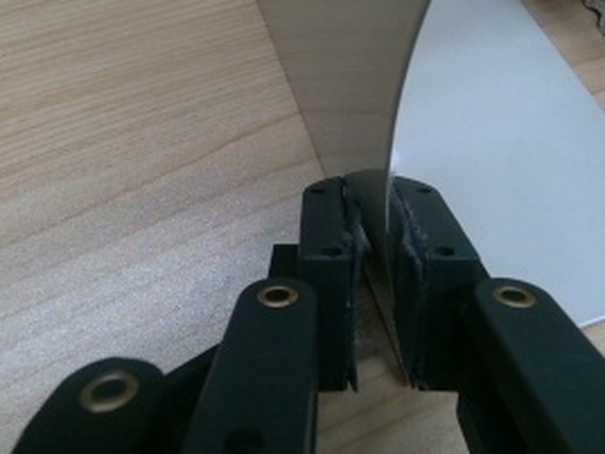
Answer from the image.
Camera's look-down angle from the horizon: 62 deg
